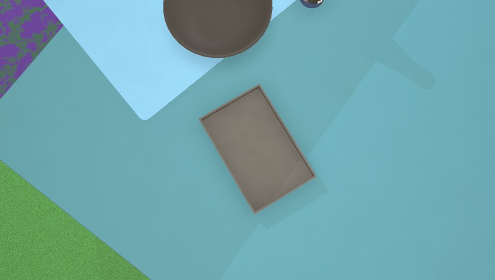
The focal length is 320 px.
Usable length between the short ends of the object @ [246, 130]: 18.8 cm
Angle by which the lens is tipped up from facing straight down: 7°
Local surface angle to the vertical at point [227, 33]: 90°
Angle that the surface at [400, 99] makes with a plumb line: 90°
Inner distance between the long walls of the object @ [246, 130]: 12.1 cm
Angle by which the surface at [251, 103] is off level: 0°
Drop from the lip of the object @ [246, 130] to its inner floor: 1.3 cm
